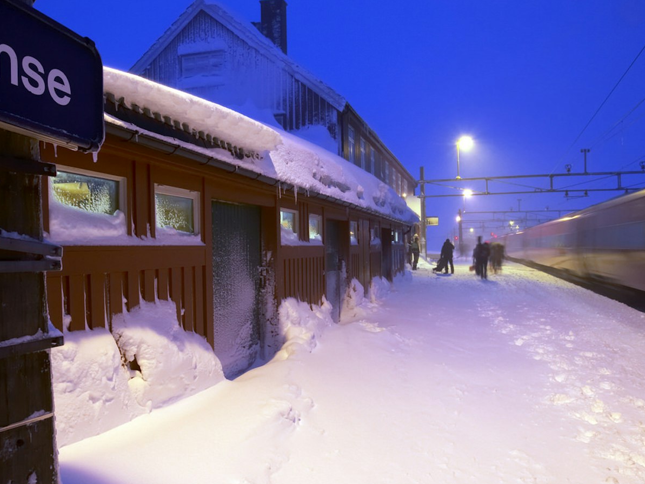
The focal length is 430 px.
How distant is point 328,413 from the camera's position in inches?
173

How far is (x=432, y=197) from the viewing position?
37.0 meters

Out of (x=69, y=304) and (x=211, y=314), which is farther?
(x=211, y=314)

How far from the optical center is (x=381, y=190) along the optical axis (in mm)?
14633

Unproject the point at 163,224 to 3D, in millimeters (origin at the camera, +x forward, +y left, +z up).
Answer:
(5013, 1892, 204)

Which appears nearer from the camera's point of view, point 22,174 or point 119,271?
point 22,174

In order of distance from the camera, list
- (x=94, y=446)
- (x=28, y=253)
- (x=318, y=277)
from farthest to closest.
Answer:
1. (x=318, y=277)
2. (x=94, y=446)
3. (x=28, y=253)

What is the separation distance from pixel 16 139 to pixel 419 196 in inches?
1253

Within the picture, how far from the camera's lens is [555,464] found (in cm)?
376

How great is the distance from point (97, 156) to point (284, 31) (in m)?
16.9

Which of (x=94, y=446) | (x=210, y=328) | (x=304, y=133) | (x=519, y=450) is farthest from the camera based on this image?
(x=304, y=133)

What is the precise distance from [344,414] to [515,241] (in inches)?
1623

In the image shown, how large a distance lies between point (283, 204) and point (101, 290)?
13.9 feet

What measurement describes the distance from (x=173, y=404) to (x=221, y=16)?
1279cm

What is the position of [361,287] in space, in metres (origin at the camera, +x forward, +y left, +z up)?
(12.38, -1.05, -1.32)

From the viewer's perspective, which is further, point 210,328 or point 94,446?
point 210,328

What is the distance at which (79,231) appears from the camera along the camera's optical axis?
3.72m

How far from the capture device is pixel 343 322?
10.2 m

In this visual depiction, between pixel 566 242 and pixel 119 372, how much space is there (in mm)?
20963

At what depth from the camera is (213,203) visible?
5.89 metres

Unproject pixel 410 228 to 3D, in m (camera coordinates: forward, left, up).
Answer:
(27.23, -5.30, 0.78)

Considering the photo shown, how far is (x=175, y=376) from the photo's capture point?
14.1 ft

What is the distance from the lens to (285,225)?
8.47 metres
